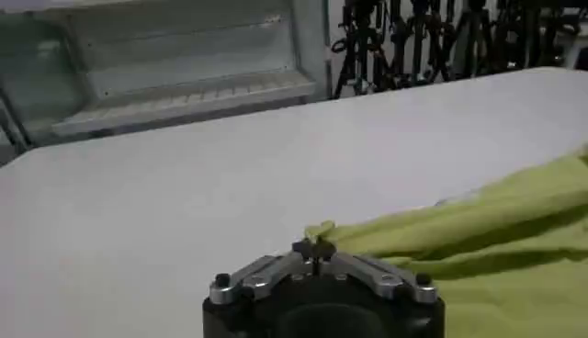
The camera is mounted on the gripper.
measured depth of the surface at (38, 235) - 13 in
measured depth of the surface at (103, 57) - 49 in
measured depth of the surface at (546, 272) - 9 in
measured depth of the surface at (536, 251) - 9 in
